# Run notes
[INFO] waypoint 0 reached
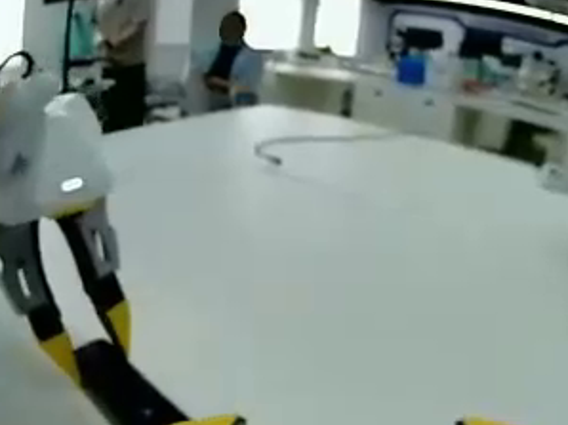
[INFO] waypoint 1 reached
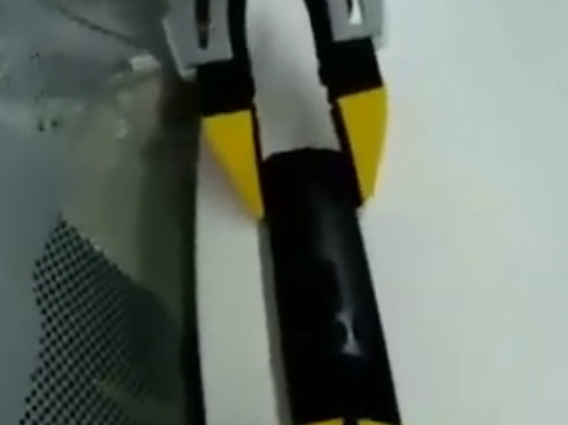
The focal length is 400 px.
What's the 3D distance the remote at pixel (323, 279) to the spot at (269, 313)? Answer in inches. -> 1.0 inches
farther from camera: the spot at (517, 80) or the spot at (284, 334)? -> the spot at (517, 80)
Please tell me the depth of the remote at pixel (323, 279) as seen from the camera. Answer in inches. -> 5.9 inches
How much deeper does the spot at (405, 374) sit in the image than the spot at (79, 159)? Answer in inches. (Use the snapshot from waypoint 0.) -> 3.5 inches
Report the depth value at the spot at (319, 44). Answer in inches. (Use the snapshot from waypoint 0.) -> 195.3 inches
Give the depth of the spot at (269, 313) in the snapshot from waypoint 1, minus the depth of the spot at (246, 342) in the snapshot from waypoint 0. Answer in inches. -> -6.3 inches
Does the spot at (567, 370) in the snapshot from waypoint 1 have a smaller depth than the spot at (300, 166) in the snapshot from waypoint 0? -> yes
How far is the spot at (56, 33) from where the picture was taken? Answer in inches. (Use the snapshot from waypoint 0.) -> 117.7 inches
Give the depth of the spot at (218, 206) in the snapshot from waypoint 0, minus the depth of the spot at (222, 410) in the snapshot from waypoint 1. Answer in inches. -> 16.6 inches
